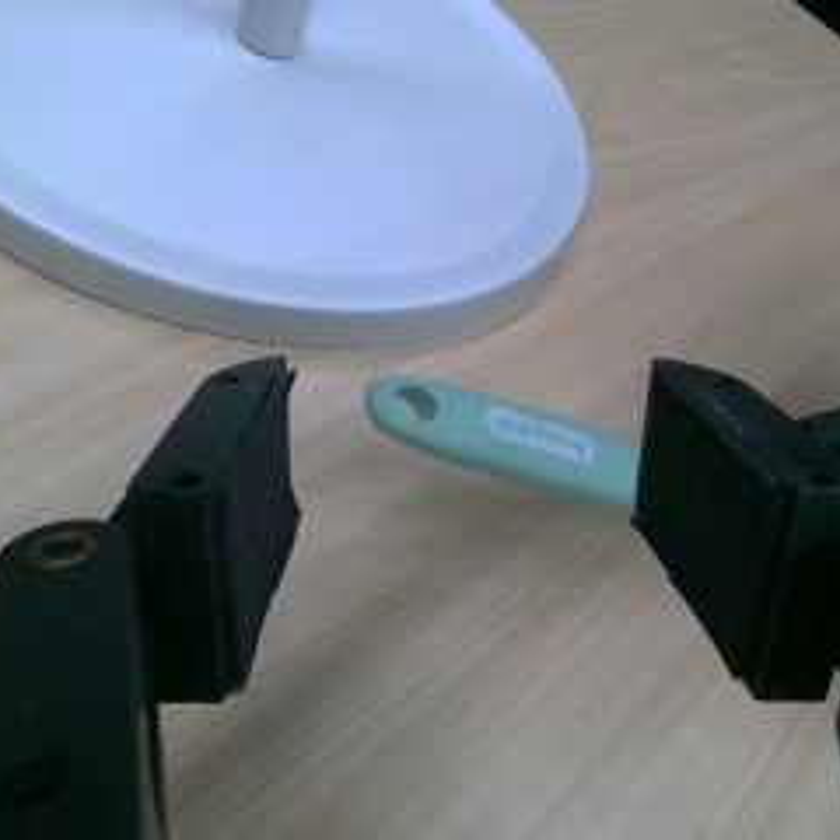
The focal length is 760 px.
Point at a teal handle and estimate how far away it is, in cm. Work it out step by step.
Location: (467, 428)
Opposite edges: (491, 474), (511, 404)
Size in pixels = sqrt((511 - 491)**2 + (474 - 404)**2) = 73 px
Physical size ~ 1.4 cm
Depth = focal length * physical size / size in pixels = 760 * 1.4 / 73 = 14.6 cm
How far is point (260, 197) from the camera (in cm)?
18.3
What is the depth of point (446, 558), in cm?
15.8
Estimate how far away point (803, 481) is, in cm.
7.6
